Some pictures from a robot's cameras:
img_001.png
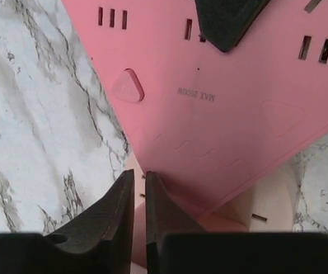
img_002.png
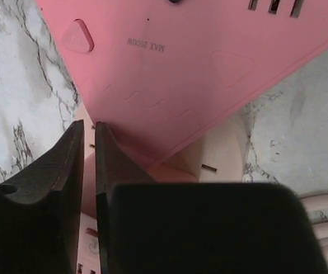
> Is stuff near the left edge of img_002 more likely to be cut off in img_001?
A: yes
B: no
B
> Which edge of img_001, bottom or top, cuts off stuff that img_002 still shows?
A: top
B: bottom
B
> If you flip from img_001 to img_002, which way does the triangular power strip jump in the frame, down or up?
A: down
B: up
B
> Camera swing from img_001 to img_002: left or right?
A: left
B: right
B
